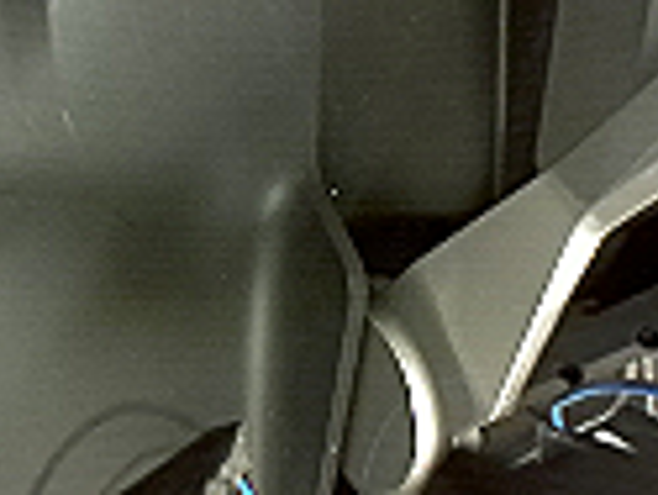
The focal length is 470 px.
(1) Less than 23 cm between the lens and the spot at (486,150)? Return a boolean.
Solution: False
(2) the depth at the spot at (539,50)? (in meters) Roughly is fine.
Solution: 0.35 m
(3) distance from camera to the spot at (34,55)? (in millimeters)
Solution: 168 mm
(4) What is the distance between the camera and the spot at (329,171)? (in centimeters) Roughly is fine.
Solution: 29 cm
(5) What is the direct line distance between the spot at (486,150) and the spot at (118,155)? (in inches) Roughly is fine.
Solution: 11 in
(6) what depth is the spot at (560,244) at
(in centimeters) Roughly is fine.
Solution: 18 cm
